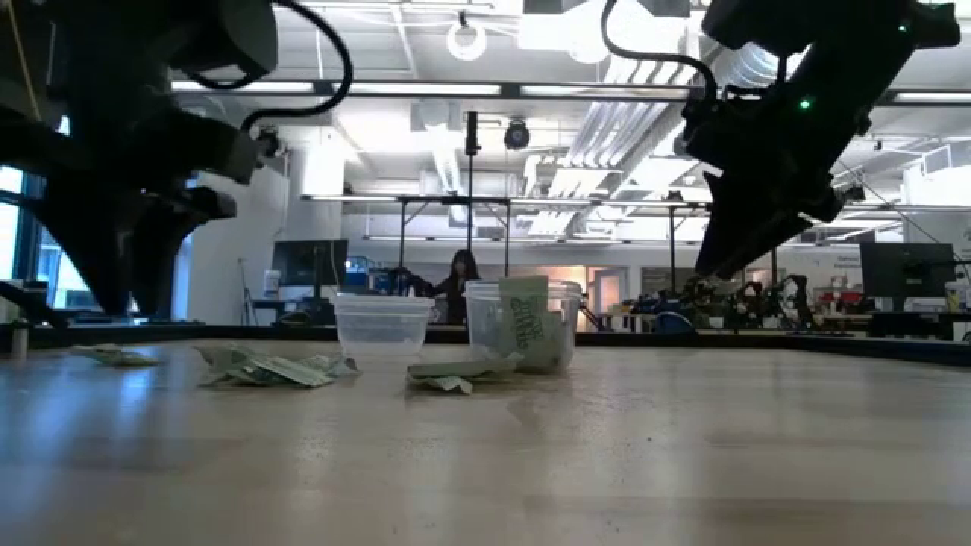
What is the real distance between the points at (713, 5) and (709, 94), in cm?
6.0
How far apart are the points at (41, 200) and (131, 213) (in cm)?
4.2
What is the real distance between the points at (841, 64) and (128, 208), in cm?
45.7
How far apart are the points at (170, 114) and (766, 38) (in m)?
0.385
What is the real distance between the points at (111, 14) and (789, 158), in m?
0.432
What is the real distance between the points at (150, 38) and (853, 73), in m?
0.445
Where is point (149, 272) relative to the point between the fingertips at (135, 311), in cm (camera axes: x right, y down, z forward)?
-0.3, -2.6, 1.8
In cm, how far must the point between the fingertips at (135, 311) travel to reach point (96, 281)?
3.3
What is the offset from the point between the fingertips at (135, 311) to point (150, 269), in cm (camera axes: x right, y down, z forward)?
-0.2, -2.8, 1.9
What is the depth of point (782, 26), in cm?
31.4
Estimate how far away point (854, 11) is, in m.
0.319
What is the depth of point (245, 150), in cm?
32.7
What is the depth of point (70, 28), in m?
0.310
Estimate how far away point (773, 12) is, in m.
0.309
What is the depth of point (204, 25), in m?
0.294
